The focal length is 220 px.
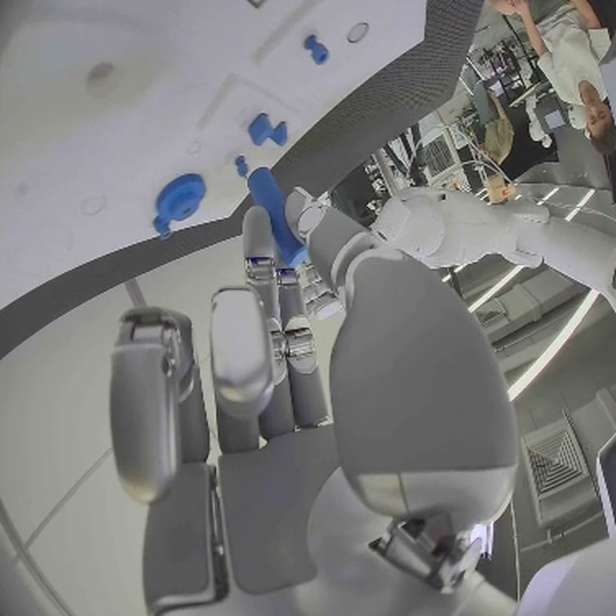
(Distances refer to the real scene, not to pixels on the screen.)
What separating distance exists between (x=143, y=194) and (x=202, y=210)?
0.123 metres

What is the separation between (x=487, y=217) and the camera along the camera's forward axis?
11.82 inches

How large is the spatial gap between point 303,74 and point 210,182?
6.07 inches

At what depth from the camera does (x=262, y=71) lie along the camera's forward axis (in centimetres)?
13.9

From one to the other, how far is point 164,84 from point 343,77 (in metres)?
0.188

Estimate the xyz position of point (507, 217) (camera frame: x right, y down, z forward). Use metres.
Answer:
(0.381, -0.139, 0.300)

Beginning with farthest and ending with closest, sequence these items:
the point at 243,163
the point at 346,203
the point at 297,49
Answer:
the point at 346,203 > the point at 243,163 > the point at 297,49

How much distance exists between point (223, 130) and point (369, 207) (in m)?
1.599

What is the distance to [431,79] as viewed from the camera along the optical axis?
27.5 cm

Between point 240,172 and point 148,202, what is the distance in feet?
0.349

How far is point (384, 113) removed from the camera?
33.9 centimetres

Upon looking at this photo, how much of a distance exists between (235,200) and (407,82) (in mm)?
329

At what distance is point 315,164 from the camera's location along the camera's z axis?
0.418 meters

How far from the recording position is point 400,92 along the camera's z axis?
284mm

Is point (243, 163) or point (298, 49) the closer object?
point (298, 49)

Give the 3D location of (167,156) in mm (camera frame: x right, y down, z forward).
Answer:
(-131, -108, 163)

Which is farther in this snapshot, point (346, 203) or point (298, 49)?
point (346, 203)

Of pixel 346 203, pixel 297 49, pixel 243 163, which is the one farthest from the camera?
pixel 346 203

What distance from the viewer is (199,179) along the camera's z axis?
8.55 inches

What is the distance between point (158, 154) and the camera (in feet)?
0.499

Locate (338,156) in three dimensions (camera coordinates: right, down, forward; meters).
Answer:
(0.063, -0.271, 0.443)

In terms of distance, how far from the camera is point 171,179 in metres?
0.194
